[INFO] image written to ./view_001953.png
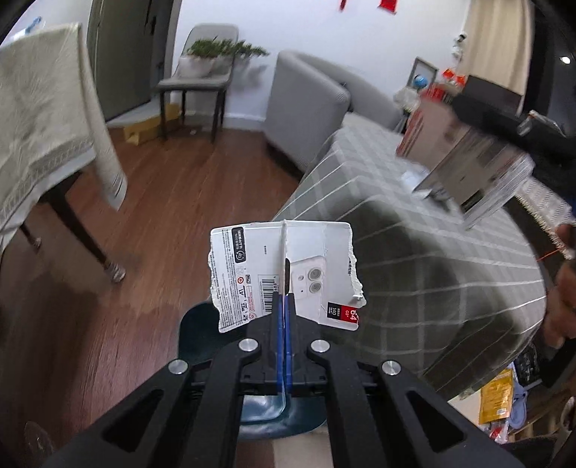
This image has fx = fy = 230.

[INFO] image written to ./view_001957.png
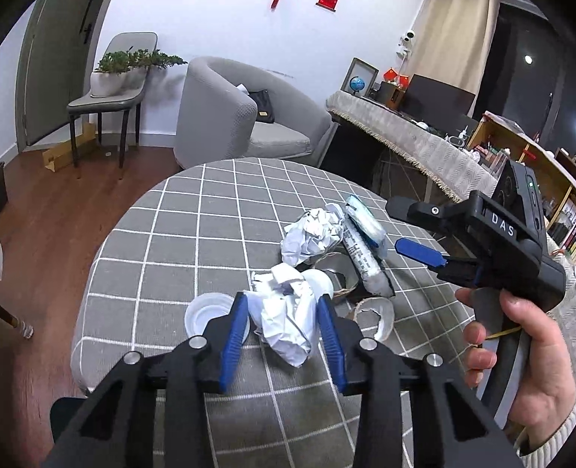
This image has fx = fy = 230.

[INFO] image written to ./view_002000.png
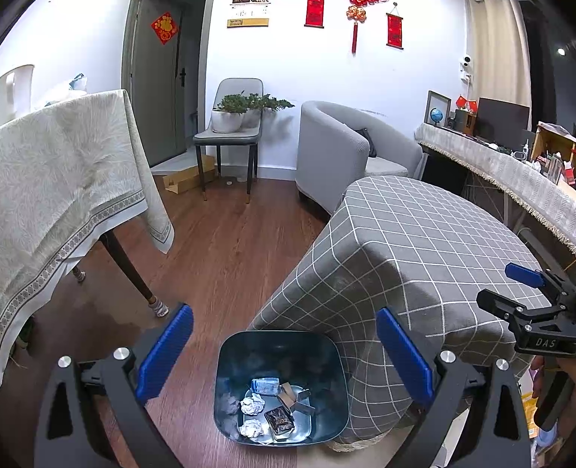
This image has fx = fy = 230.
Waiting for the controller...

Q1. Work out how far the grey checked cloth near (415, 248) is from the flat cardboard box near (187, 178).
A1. 163.7 cm.

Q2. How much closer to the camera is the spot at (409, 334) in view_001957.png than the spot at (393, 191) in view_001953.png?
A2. 5.1 cm.

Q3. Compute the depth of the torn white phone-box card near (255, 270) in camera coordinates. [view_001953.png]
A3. 14.5 cm.

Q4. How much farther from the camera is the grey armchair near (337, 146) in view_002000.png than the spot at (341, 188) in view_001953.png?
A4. 80.0 cm.

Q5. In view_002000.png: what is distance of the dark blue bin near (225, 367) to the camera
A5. 37.9 cm.

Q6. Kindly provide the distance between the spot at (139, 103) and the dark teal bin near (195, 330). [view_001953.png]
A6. 260.4 cm.

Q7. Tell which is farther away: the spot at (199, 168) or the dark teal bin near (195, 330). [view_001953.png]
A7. The spot at (199, 168).

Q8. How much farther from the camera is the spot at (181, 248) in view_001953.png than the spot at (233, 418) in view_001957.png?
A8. 64.6 cm.

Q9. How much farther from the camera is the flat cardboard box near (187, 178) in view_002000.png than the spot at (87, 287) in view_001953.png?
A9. 103.5 cm.

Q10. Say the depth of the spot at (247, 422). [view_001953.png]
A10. 39.8 cm.

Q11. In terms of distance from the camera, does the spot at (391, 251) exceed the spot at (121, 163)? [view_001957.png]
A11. No.

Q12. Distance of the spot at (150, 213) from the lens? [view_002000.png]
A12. 48.9 cm.

